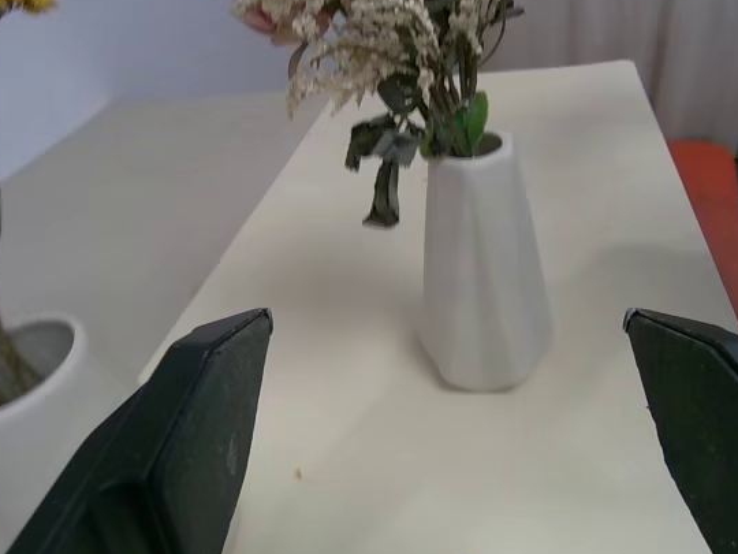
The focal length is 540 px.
Prompt: What's farther from the viewpoint: the spot at x=447, y=427 or the spot at x=647, y=107? Tell me briefly.
Response: Looks like the spot at x=647, y=107.

Prompt: Find the distance between the spot at x=140, y=393 and the camera. Answer in a sentence.
Response: It's about 70 millimetres away.

Prompt: Please tell me the depth of the spot at x=78, y=341 as seen from the camera. Tell me briefly.
Response: 199 millimetres from the camera.

Prompt: How much distance separates the camera from the spot at x=658, y=297? Tell me briefly.
Response: Roughly 338 millimetres from the viewpoint.

Prompt: Camera-to-spot at x=63, y=394 range? Answer in a sentence.
Response: The spot at x=63, y=394 sits about 191 millimetres away.

